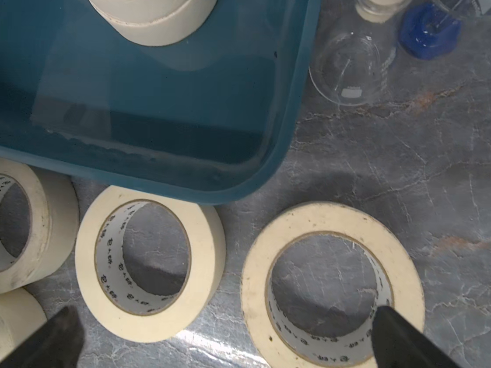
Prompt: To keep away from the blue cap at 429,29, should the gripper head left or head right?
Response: left

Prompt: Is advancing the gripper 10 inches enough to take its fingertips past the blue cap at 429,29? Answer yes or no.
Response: yes

